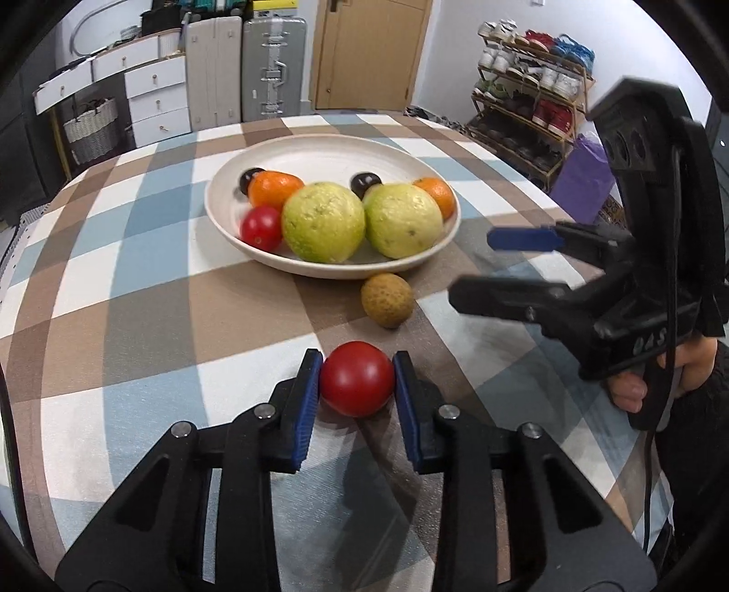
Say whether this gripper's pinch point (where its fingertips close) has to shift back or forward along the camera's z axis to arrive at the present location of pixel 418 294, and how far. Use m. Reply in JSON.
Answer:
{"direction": "forward", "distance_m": 0.044}

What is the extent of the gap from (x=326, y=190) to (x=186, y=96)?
1523 mm

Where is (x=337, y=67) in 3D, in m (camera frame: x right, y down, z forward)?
(-0.146, -1.614, 1.605)

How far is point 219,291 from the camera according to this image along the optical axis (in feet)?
0.507

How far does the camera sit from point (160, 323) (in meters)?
0.133

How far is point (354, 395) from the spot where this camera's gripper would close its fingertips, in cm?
2.9

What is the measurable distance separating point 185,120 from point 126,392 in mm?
1579

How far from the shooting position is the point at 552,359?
0.503 feet

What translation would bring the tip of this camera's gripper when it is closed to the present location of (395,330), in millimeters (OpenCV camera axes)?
(22, -10, 24)

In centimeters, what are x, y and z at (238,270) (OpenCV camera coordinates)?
(-7.5, -1.0, 16.7)

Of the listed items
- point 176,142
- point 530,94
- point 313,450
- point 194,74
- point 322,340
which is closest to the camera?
point 313,450

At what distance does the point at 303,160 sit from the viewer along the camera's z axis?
0.842 ft

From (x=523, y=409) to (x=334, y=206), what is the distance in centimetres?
15.6

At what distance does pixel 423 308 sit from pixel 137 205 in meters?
0.268

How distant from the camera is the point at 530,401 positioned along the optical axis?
0.133 meters

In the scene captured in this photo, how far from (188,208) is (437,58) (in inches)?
95.71

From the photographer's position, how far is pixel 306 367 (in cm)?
10.6

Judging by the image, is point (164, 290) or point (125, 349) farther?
point (164, 290)

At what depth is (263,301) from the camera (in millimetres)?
155

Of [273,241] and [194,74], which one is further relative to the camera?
[194,74]

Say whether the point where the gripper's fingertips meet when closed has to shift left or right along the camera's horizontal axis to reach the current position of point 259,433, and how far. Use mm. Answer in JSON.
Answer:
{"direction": "left", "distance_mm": 28}

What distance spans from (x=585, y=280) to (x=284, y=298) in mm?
285

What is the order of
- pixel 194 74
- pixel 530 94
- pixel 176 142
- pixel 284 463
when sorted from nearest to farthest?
pixel 284 463 → pixel 176 142 → pixel 194 74 → pixel 530 94

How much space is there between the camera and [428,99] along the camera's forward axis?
1.927 meters

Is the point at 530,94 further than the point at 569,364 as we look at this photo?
Yes

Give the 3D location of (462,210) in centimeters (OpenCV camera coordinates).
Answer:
(10.2, -7.3, 25.2)

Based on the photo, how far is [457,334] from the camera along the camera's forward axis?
0.159 meters
